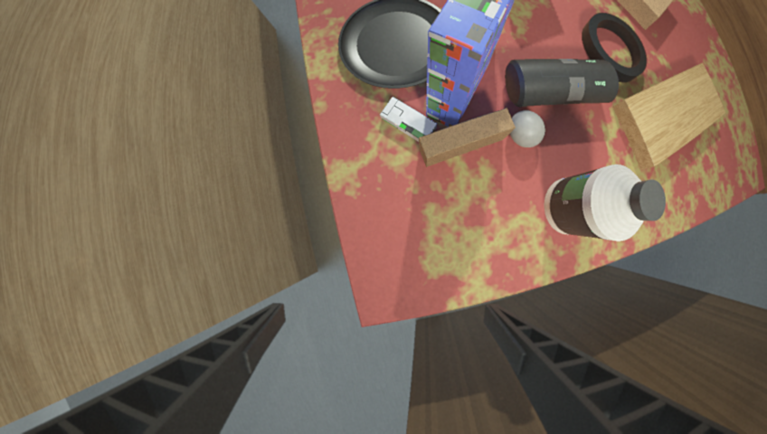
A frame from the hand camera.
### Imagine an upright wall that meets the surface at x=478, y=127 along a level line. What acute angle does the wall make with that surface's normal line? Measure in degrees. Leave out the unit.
0

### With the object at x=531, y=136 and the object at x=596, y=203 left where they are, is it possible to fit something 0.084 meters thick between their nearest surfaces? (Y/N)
N

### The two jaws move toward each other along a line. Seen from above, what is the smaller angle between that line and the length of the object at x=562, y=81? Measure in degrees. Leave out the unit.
8

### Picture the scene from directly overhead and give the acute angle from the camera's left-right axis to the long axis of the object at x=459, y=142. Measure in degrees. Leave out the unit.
20

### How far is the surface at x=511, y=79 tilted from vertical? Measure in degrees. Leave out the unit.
0

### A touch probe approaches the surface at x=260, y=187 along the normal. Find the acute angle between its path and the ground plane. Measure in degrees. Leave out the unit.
0

